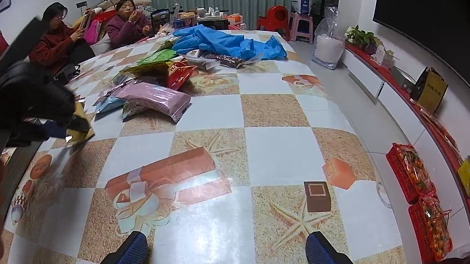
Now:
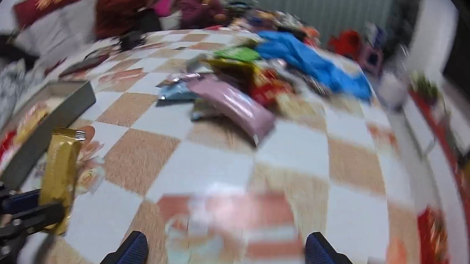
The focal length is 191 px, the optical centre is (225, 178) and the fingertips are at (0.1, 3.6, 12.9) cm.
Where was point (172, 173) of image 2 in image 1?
[112, 163]
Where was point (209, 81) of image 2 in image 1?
[129, 85]
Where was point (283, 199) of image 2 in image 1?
[203, 152]
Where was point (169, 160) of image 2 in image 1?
[109, 155]
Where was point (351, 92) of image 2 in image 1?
[264, 55]
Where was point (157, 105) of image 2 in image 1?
[95, 120]
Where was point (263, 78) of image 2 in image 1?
[174, 68]
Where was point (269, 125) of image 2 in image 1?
[184, 102]
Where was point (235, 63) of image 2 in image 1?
[152, 65]
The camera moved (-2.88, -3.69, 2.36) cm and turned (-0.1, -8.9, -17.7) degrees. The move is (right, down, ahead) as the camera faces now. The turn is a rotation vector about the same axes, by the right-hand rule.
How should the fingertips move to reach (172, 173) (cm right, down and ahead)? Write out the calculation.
Same point in image 1: (112, 163)
Lens distortion: too large to triangulate
Depth by eye ≈ 14.3 cm
Right of the camera ≈ -4.1 cm
Down from the camera ≈ -0.3 cm
Offset = (right, down, depth) − fingertips = (-4.1, -0.3, 14.3) − (0.1, 3.6, 12.9) = (-4.2, -3.9, 1.4) cm
Would the fingertips close on that exact spot? no
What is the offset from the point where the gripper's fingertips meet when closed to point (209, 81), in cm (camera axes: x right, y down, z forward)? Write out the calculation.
Same point in image 1: (129, 85)
Lens distortion: too large to triangulate
Depth by eye ≈ 17.8 cm
Right of the camera ≈ -1.7 cm
Down from the camera ≈ -10.0 cm
Offset = (right, down, depth) − fingertips = (-1.7, -10.0, 17.8) − (0.1, 3.6, 12.9) = (-1.8, -13.6, 4.9) cm
Would the fingertips close on that exact spot? no
